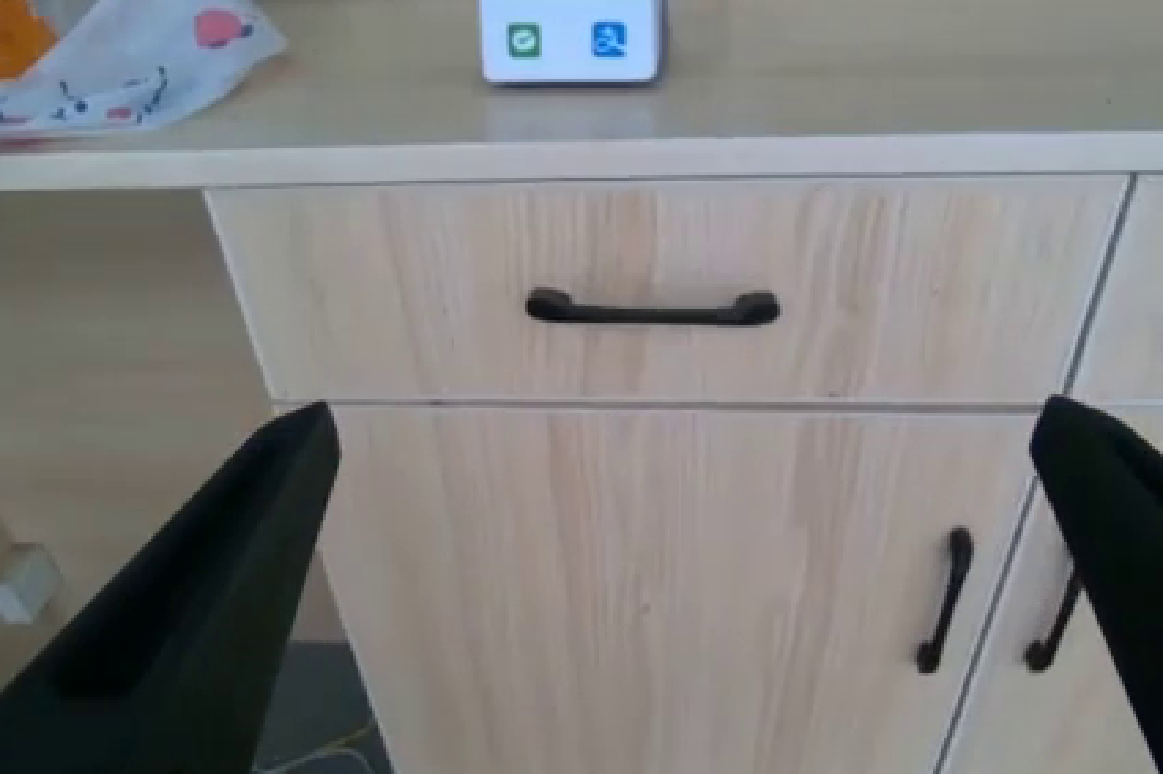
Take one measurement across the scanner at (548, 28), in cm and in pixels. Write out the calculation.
Actual size ≈ 9.7 cm
Edges: (480, 28), (666, 28)
Size in pixels = 666 - 480 = 186 px
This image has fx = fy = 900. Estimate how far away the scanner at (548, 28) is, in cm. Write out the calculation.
Depth = focal length × actual size / size in pixels = 900 × 9.7 / 186 = 46.9 cm
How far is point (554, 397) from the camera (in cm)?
51.7
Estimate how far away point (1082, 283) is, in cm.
45.8
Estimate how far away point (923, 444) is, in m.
0.53
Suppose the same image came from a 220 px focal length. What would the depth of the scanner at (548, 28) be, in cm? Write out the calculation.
Depth = focal length × actual size / size in pixels = 220 × 9.7 / 186 = 11.5 cm
